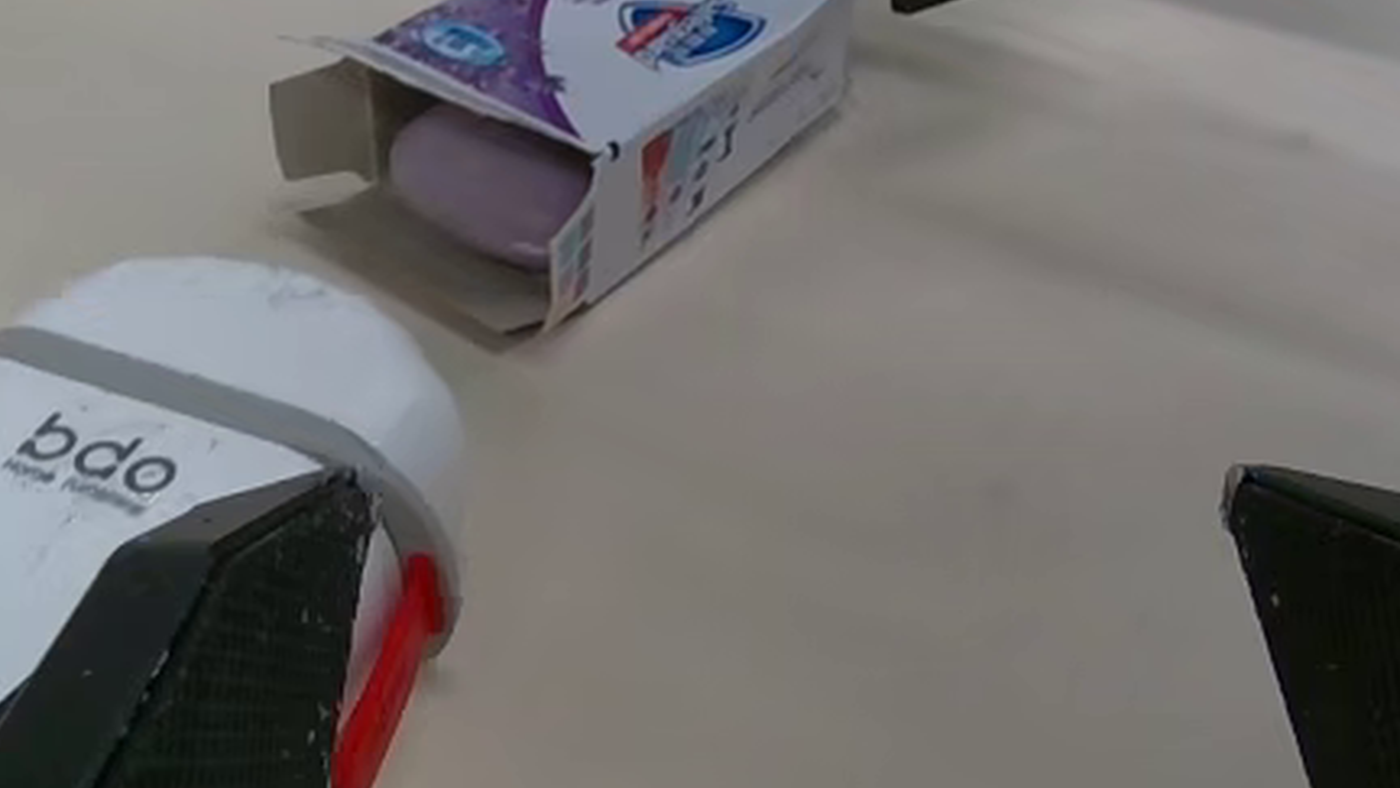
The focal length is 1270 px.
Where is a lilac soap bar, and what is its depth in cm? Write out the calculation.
Position in the image: (481, 179)
Opposite edges: (456, 235), (510, 128)
Apparent span = √((510 - 456)² + (235 - 128)²) = 120 px
Real span ≈ 2.1 cm
Distance = focal length × real span / apparent span = 1270 × 2.1 / 120 = 22.2 cm
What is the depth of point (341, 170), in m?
0.24
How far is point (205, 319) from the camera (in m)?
0.16
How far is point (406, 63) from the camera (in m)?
0.23
